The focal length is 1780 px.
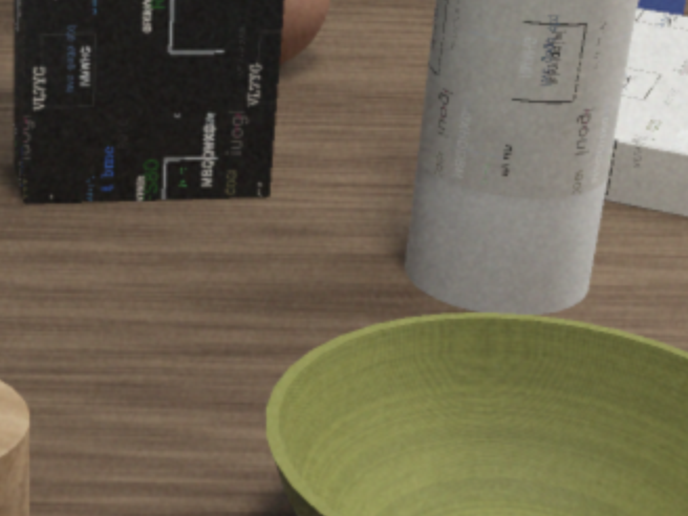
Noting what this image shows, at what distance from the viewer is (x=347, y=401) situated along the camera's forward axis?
447 mm

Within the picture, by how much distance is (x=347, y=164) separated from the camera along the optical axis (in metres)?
0.67

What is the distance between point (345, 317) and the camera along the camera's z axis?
55.6 centimetres

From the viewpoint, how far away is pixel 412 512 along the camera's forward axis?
17.63 inches
